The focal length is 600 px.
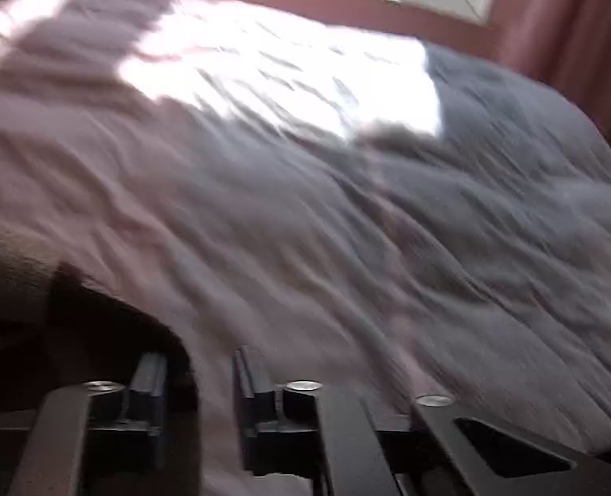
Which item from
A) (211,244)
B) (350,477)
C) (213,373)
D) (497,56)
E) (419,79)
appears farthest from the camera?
(497,56)

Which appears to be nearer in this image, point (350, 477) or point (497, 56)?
point (350, 477)

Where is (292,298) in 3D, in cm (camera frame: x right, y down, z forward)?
(-1.3, 5.0, 59.5)

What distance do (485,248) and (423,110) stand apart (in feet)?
1.060

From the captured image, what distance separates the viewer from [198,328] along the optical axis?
543mm

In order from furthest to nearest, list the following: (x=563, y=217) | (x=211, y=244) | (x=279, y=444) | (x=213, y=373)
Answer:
(x=563, y=217) → (x=211, y=244) → (x=213, y=373) → (x=279, y=444)

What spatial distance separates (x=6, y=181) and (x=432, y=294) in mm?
500

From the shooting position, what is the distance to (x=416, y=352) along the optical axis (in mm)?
581

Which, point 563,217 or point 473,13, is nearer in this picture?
point 563,217

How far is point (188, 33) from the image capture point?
1.004m

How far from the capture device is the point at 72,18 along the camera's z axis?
0.958 m

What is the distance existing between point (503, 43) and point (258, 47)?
99.0 cm

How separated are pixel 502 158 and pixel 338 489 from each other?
906mm

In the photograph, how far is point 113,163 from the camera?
27.24 inches

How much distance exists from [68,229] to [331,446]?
1.887 feet

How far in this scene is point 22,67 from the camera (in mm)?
813

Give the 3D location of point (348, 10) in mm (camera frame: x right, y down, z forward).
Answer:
(143, -695, 1670)

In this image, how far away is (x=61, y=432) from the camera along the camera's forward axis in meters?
0.076

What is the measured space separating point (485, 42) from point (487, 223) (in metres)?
1.186

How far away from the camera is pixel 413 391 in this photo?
21.35 inches

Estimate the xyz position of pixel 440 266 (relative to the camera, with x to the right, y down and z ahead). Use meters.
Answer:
(0.158, 0.022, 0.689)

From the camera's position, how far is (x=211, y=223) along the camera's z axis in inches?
25.64

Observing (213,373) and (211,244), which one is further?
(211,244)
